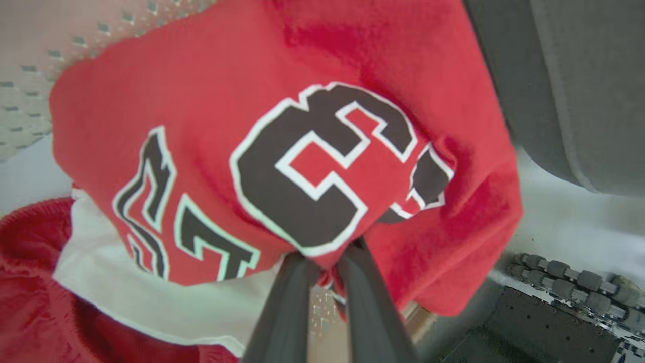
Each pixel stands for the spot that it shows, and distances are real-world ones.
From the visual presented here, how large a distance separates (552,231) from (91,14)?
0.746 metres

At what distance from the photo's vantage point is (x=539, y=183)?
46.0 centimetres

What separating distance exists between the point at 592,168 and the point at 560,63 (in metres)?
0.118

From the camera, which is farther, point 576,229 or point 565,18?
point 576,229

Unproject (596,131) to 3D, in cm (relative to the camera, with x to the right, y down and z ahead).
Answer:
(24.6, -5.4, 20.8)

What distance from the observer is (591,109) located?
0.200 m

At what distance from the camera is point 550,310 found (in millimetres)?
380

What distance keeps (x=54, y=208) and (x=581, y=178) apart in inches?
18.43

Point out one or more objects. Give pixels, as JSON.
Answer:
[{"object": "white band", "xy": [154, 306]}, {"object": "red fabric jersey", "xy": [312, 166]}]

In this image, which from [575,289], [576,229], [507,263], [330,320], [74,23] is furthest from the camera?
[576,229]

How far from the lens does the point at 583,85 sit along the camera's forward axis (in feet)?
0.637

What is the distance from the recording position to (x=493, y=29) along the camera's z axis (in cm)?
22.4

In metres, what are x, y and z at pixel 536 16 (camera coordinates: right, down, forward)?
(0.174, -0.143, 0.189)

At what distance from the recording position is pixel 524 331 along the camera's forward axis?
0.385 m

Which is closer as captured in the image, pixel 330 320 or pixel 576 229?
pixel 330 320

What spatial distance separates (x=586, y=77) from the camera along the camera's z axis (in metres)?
0.189

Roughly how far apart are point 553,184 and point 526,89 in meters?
0.378

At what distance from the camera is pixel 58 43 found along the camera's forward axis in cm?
11.3
